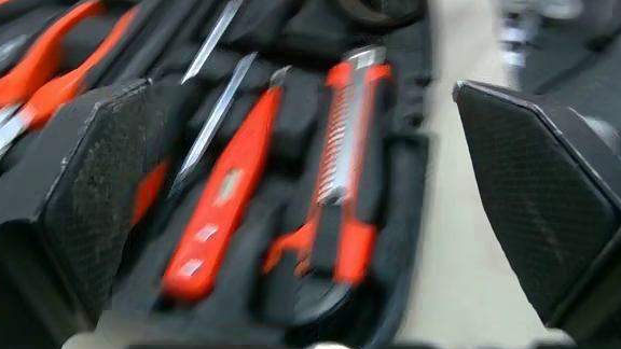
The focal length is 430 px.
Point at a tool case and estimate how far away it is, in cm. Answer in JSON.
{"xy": [49, 250], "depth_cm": 5.7}
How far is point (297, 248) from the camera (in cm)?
16.4
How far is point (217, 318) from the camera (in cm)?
14.6
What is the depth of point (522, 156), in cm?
7.4
